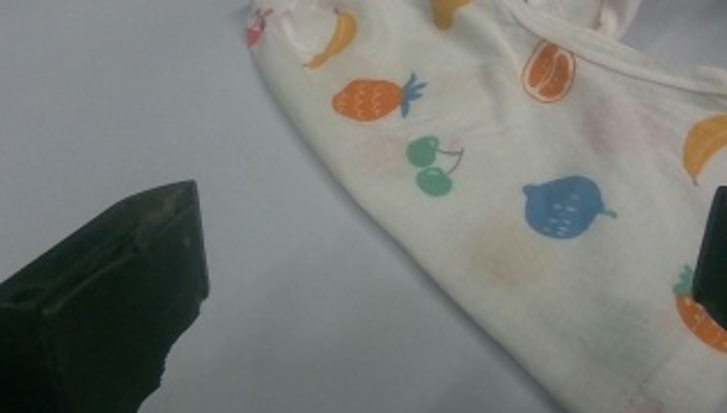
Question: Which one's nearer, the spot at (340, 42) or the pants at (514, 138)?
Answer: The pants at (514, 138), I think.

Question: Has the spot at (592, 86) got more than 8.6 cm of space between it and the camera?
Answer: Yep

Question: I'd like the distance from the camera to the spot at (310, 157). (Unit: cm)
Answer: I'd say 20.7 cm.

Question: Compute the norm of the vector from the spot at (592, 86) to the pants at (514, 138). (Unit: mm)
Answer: About 48 mm, straight-line.

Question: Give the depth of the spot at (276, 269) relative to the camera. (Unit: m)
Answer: Estimated at 0.178 m.

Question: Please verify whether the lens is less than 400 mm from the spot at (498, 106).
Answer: Yep

